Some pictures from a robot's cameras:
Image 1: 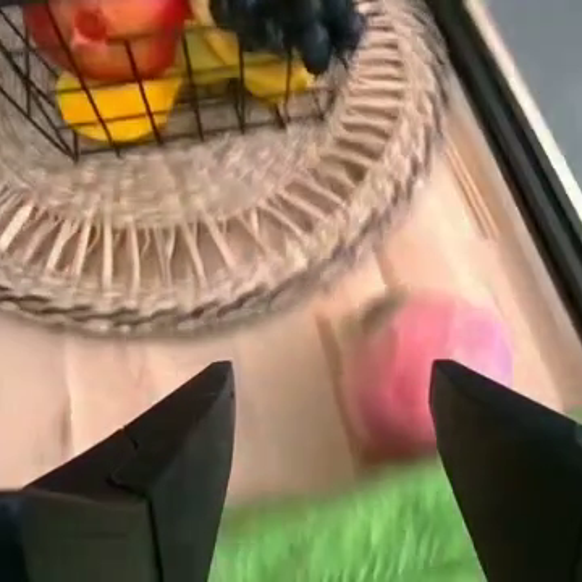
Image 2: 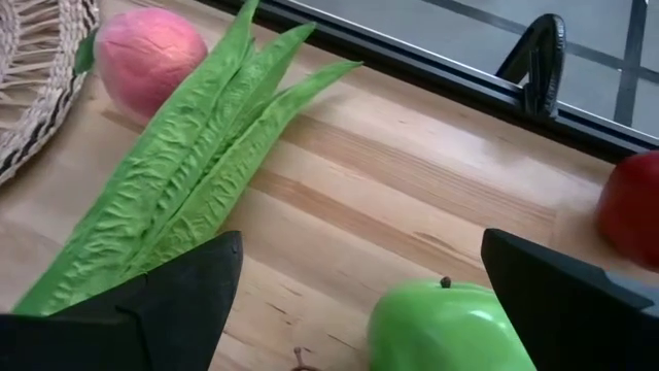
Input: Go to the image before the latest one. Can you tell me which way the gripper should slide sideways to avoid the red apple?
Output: right
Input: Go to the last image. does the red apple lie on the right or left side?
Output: right
